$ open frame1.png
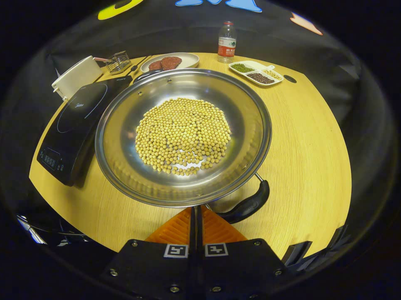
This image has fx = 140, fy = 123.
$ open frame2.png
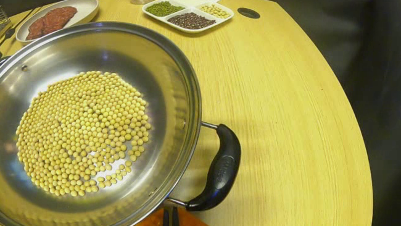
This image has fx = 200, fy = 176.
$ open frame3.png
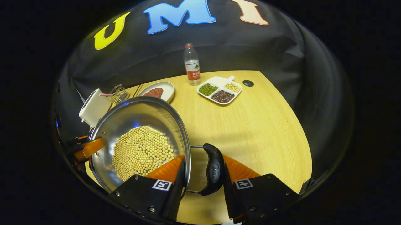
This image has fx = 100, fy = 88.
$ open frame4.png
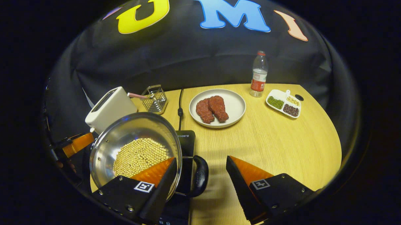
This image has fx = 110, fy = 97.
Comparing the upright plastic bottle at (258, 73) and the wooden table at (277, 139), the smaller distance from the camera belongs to the wooden table.
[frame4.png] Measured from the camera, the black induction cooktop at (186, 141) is 9 inches away.
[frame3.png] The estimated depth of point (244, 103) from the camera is 13 inches.
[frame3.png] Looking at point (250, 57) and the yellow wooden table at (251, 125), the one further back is point (250, 57).
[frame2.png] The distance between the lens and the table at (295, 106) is 10 inches.
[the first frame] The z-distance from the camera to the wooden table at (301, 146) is 9 inches.
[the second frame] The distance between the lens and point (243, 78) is 11 inches.
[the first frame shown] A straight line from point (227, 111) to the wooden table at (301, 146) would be 7 inches long.
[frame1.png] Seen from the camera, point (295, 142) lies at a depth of 9 inches.
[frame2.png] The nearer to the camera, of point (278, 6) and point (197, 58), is point (197, 58).
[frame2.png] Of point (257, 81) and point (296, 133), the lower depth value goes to point (296, 133).
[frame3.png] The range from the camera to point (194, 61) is 14 inches.
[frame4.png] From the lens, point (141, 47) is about 13 inches away.
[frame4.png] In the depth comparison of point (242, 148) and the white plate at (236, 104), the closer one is point (242, 148).
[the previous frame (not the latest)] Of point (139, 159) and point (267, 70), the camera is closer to point (139, 159).
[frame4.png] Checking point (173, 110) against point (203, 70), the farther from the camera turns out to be point (203, 70).
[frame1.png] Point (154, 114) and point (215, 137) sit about 5 inches from each other.
